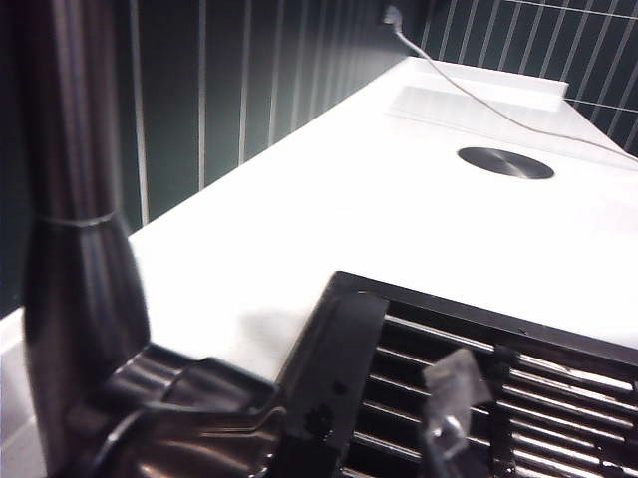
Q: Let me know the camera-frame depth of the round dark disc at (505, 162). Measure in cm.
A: 81.3 cm
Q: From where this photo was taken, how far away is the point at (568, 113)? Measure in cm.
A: 137.1 cm
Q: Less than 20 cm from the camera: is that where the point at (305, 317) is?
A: no
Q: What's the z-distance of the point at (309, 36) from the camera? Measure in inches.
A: 21.8 in
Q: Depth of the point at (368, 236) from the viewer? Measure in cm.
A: 48.3 cm
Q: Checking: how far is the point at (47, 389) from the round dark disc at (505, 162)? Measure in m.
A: 0.802 m
